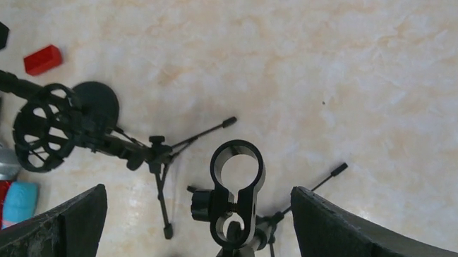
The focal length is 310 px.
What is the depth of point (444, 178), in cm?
36.6
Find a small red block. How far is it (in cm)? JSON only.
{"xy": [44, 58], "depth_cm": 53.1}
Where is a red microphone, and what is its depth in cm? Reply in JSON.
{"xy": [3, 165], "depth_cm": 49.9}
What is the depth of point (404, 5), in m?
0.404
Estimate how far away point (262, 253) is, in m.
0.411
